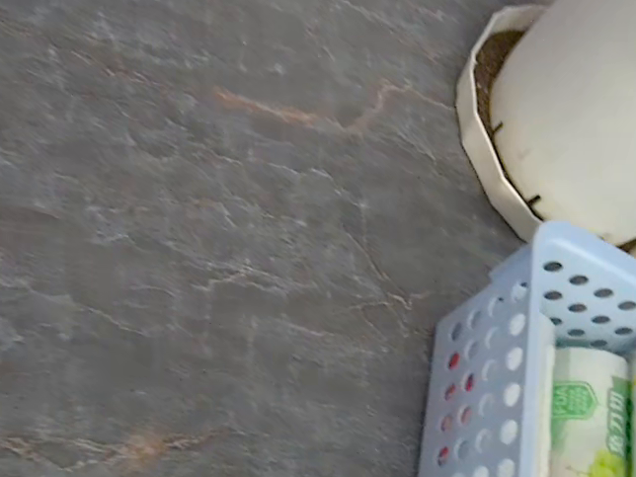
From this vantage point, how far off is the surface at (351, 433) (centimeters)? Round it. Around 30cm.
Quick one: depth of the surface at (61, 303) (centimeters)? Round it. Around 26cm.
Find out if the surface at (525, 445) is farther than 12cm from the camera Yes.
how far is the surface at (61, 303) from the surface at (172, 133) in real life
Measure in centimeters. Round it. Around 10cm.
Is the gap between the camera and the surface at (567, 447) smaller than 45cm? Yes.
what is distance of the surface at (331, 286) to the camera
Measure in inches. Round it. Around 13in.
